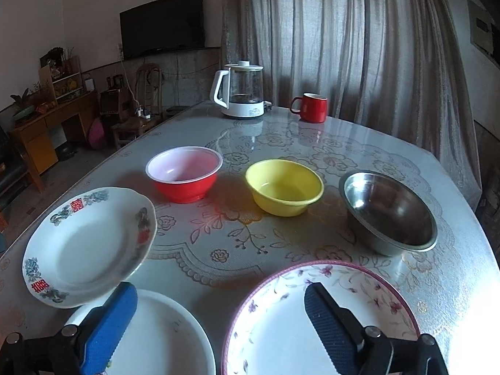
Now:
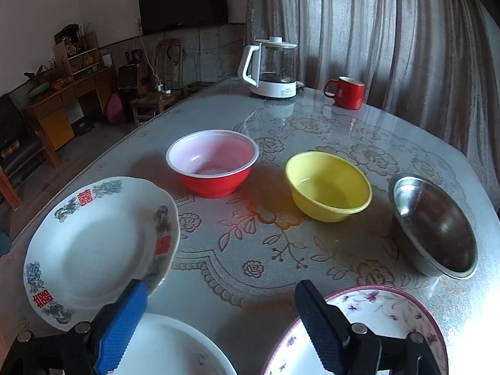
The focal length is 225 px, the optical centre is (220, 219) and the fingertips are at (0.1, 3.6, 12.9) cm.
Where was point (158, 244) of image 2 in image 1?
[139, 237]
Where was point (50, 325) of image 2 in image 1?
[47, 305]
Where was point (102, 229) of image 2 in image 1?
[92, 230]
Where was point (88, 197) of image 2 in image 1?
[80, 204]
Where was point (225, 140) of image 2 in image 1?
[196, 155]
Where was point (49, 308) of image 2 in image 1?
[46, 293]
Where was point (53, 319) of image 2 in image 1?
[49, 300]
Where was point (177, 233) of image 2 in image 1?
[155, 230]
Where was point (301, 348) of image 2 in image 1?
[263, 315]
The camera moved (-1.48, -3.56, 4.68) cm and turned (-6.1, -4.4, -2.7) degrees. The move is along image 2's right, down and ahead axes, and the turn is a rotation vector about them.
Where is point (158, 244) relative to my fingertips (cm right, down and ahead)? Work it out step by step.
Same point in image 1: (139, 237)
Lens distortion: small
Corrected for the turn = (139, 237) rotated by (6.1, 4.4, 2.7) degrees = (158, 210)
Disparity in y = 210 - 244 = -34 px
Pixels from centre = 210 - 219 = -9 px
Depth = (focal length * move down - pixels from centre * move ahead) / disparity = (225 * (-3.56) - (-9) * 4.68) / (-34) = (-801 - (-42.12)) / (-34) = -758.88 / (-34) = 22.3 cm
Right of the camera: about -6.3 cm
Down from the camera: about 2.5 cm
From the fingertips = (right, down, depth) - fingertips = (-6.3, 2.5, 22.3) - (0.1, 3.6, 12.9) = (-6.4, -1.1, 9.4) cm
Between the fingers? no
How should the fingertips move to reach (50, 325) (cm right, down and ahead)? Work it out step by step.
Same point in image 1: (47, 305)
Lens distortion: too large to triangulate
Depth by eye: about 17.8 cm
Right of the camera: about -19.2 cm
Down from the camera: about 12.0 cm
From the fingertips = (right, down, depth) - fingertips = (-19.2, 12.0, 17.8) - (0.1, 3.6, 12.9) = (-19.3, 8.4, 4.9) cm
Between the fingers? no
